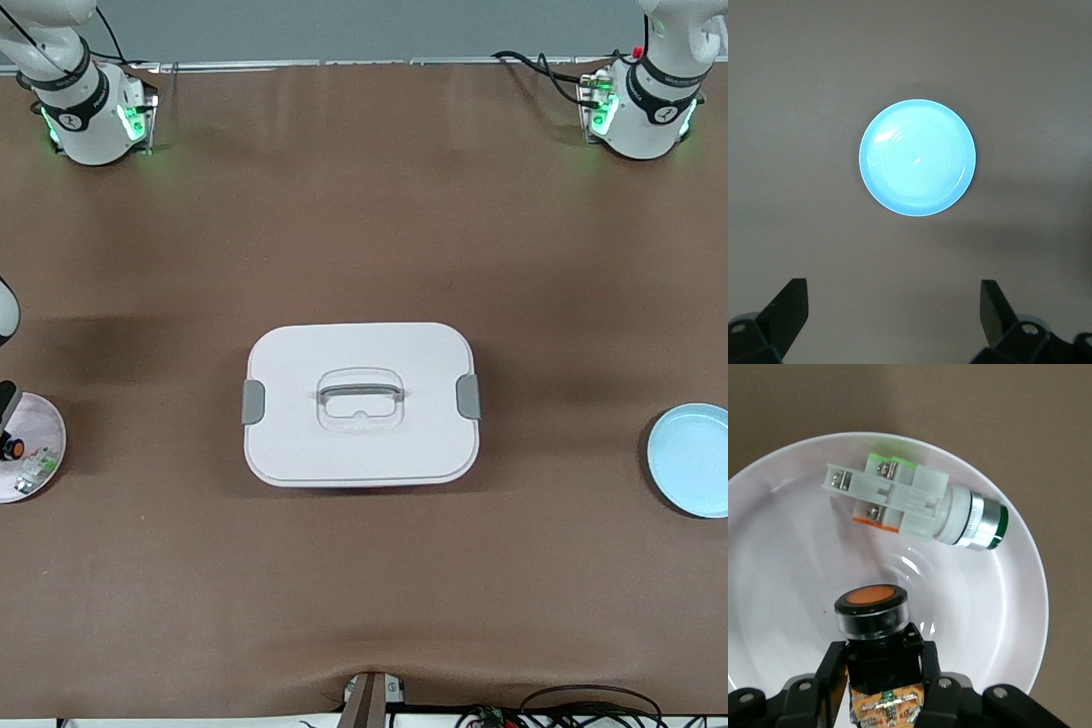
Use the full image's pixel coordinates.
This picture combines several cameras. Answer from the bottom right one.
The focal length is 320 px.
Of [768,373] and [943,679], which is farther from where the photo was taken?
[768,373]

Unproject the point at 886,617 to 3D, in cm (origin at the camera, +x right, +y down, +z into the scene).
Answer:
(-1.0, 3.1, 13.8)

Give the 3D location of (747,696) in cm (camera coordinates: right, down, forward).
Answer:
(-5.6, 5.2, 10.7)

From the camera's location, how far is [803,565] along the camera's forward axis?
15.7 centimetres

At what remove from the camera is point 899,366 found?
155 mm

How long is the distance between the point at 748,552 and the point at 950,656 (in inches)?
4.62

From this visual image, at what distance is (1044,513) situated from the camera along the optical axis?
175 millimetres

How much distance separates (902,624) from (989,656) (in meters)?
0.06

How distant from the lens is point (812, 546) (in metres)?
0.16

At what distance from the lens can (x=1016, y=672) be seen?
17.0cm

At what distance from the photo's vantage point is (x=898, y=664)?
14.3 centimetres

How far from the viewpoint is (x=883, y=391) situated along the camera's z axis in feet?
0.51

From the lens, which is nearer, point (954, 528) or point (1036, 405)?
point (954, 528)

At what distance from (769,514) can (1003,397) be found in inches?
5.22

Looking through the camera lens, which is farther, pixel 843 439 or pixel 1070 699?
pixel 1070 699

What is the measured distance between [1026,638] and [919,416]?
5.06 inches

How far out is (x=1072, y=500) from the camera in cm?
17.7
